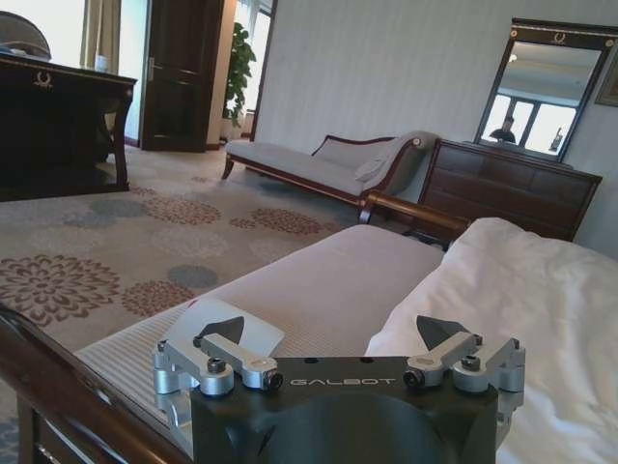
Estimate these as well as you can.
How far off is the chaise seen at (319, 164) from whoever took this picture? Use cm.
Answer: 348.5 cm
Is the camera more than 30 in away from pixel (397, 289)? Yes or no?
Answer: Yes
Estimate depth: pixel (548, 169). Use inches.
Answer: 104.9 in
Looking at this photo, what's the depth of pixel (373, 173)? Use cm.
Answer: 309.1 cm
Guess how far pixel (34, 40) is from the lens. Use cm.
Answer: 301.4 cm
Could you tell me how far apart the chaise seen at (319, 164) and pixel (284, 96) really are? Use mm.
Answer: 1053 mm
